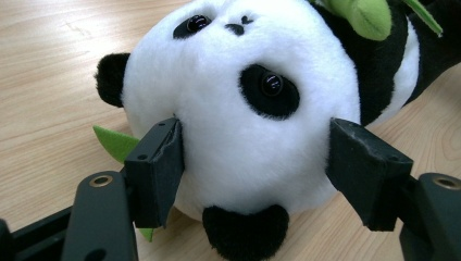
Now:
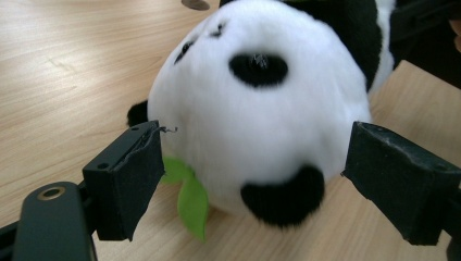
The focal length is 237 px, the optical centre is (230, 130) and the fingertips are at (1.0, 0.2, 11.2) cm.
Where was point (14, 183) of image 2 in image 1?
[19, 137]
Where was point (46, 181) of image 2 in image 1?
[50, 139]
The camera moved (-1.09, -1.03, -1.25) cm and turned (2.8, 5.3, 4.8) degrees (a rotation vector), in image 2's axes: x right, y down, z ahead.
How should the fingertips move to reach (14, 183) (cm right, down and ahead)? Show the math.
Same point in image 1: (19, 137)
Lens distortion: small
With the camera's turn undone = (19, 137) rotated by (-2.8, -5.3, -4.8) degrees = (-23, 170)
Shift in x = -23 - 14 = -37 px
Pixels from centre = -23 - 230 = -253 px
Depth = (focal length × move right - pixels from centre × move ahead) / shift = (237 × (-1.09) - (-253) × (-1.25)) / (-37) = (-258.33 - 316.25) / (-37) = -574.58 / (-37) = 15.5 cm
Right of the camera ≈ -14.3 cm
Down from the camera ≈ 3.5 cm
From the fingertips = (right, down, depth) - fingertips = (-14.3, 3.5, 15.5) - (1.0, 0.2, 11.2) = (-15.3, 3.3, 4.3) cm
Would the fingertips close on that exact spot? no
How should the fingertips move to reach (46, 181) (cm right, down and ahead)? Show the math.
Same point in image 1: (50, 139)
Lens distortion: small
With the camera's turn undone = (50, 139) rotated by (-2.8, -5.3, -4.8) degrees = (14, 169)
Shift in x = 14 - 46 = -32 px
Pixels from centre = 14 - 230 = -216 px
Depth = (focal length × move right - pixels from centre × move ahead) / shift = (237 × (-1.09) - (-216) × (-1.25)) / (-32) = (-258.33 - 270) / (-32) = -528.33 / (-32) = 16.5 cm
Right of the camera ≈ -13.0 cm
Down from the camera ≈ 3.6 cm
From the fingertips = (right, down, depth) - fingertips = (-13.0, 3.6, 16.5) - (1.0, 0.2, 11.2) = (-14.0, 3.4, 5.3) cm
Would the fingertips close on that exact spot? no
